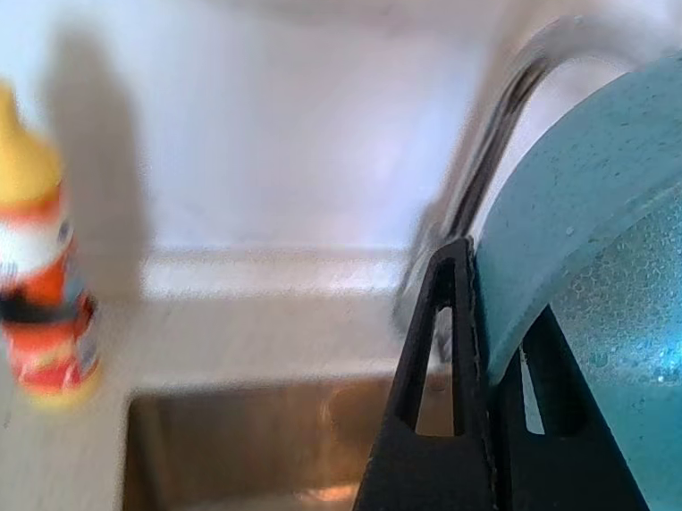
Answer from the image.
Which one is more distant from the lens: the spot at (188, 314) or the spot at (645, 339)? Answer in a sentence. That would be the spot at (188, 314).
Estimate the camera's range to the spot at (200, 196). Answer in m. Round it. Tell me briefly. Approximately 0.55 meters.
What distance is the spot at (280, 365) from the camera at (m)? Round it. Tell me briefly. 0.52 meters.
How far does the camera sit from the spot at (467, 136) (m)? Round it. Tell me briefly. Depth: 0.55 meters.
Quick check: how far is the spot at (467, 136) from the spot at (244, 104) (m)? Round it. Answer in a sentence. It comes to 0.21 meters.
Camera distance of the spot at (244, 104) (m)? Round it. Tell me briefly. Close to 0.51 meters.
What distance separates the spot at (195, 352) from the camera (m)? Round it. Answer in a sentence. I'd say 0.52 meters.
